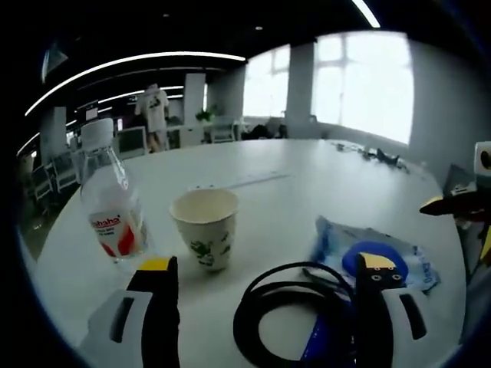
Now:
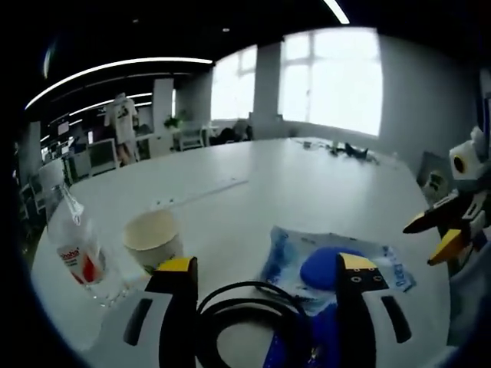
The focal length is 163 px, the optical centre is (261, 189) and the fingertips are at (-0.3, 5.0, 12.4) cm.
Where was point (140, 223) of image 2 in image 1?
[192, 198]
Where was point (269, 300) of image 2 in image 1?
[314, 284]
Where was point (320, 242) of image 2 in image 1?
[359, 236]
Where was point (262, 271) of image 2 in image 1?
[311, 255]
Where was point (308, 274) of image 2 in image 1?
[349, 263]
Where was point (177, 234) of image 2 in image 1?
[235, 212]
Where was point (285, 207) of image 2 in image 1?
[324, 202]
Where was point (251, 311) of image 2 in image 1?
[295, 294]
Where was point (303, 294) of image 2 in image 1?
[346, 280]
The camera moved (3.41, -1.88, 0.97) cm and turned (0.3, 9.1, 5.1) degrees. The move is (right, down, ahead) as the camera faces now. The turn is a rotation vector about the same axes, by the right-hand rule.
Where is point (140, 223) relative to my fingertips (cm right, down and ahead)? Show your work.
Same point in image 1: (192, 198)
Lens distortion: too large to triangulate
Depth by eye ≈ 14.7 cm
Right of the camera ≈ -14.2 cm
Down from the camera ≈ 4.0 cm
From the fingertips = (right, down, depth) - fingertips = (-14.2, 4.0, 14.7) - (-0.3, 5.0, 12.4) = (-13.9, -1.0, 2.3) cm
Would closing now pinch that exact spot? no
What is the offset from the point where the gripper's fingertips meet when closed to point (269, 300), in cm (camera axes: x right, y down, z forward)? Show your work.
Same point in image 1: (314, 284)
Lens distortion: too large to triangulate
Depth by eye ≈ 14.0 cm
Right of the camera ≈ 0.8 cm
Down from the camera ≈ 11.6 cm
From the fingertips = (right, down, depth) - fingertips = (0.8, 11.6, 14.0) - (-0.3, 5.0, 12.4) = (1.1, 6.6, 1.6) cm
Would closing now pinch that exact spot? no
